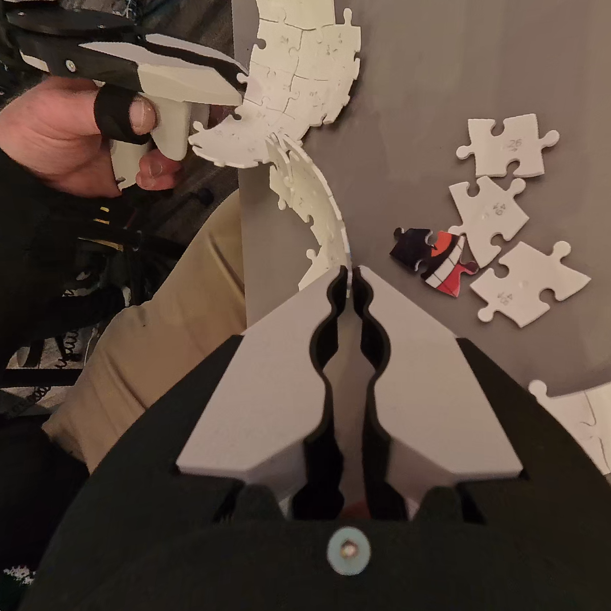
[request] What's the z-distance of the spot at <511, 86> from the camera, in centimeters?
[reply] Approximately 14.4 cm.
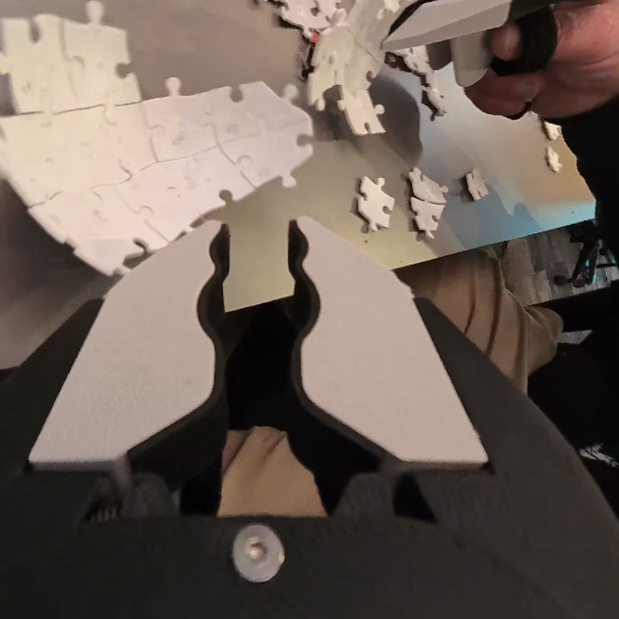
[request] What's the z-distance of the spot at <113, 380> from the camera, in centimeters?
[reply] Approximately 7.3 cm.
